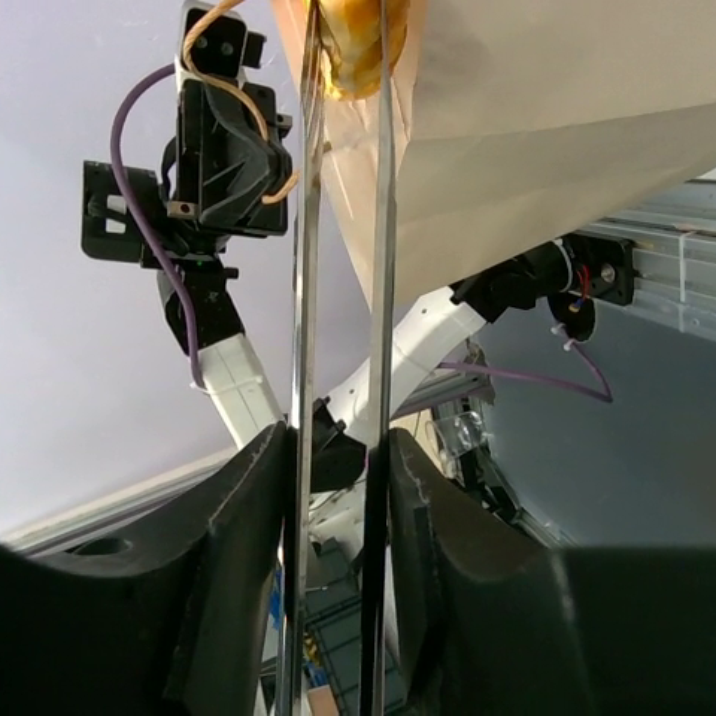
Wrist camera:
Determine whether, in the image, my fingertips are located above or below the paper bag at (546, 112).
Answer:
In the image, the fingertips are below the paper bag at (546, 112).
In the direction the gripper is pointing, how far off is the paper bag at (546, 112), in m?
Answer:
Close to 0.154 m.
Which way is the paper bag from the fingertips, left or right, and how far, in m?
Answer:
Looks like 0.082 m right.
